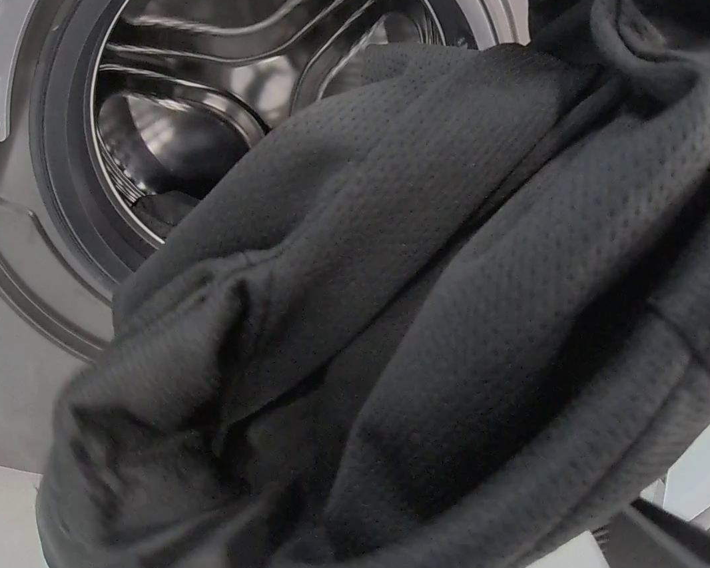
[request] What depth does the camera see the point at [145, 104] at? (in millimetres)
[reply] 403 millimetres
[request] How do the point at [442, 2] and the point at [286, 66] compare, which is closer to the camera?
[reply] the point at [442, 2]
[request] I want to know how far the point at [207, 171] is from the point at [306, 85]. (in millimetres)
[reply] 186 millimetres
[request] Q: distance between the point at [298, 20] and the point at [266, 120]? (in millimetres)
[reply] 135 millimetres
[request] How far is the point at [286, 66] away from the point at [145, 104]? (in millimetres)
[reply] 190 millimetres
